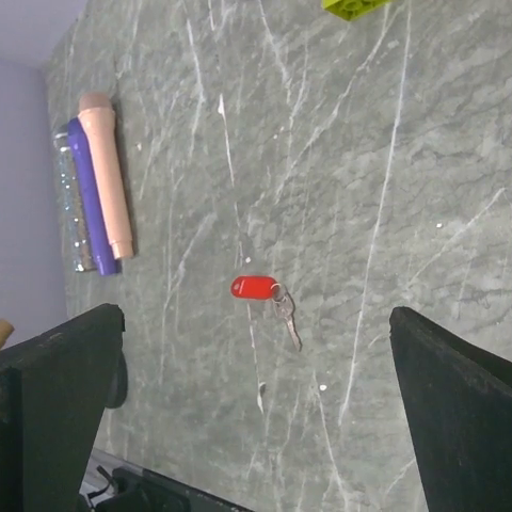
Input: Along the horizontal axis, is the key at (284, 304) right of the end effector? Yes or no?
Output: yes
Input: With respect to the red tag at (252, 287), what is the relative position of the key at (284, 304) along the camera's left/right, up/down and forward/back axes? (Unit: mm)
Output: 30 mm to the right / 15 mm down / 10 mm back
